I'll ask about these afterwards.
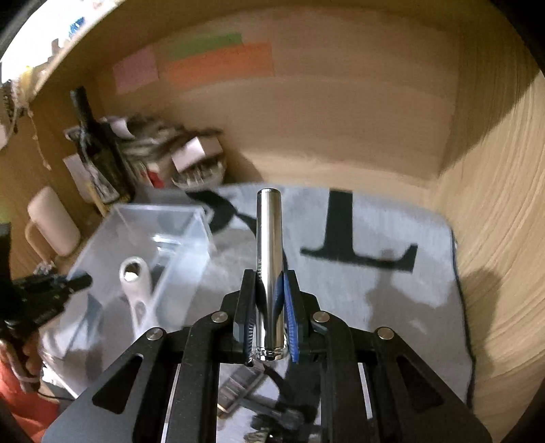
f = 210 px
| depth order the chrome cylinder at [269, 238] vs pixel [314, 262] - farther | pixel [314, 262] |
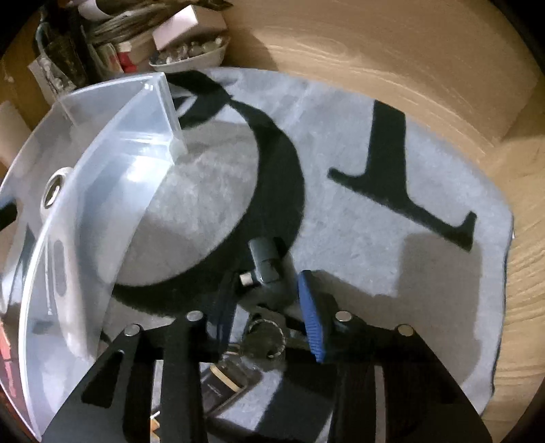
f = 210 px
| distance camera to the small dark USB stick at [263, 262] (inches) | 4.8 |
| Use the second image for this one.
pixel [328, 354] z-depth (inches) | 2.4 |
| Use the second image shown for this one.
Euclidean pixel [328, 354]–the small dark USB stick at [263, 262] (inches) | 2.7 |
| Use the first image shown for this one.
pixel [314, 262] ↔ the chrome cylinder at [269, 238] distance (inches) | 6.3 |
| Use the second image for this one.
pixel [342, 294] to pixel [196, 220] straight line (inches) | 4.2 |
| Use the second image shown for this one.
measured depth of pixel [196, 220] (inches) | 5.3 |
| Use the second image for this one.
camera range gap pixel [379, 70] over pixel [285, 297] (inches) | 2.5 |
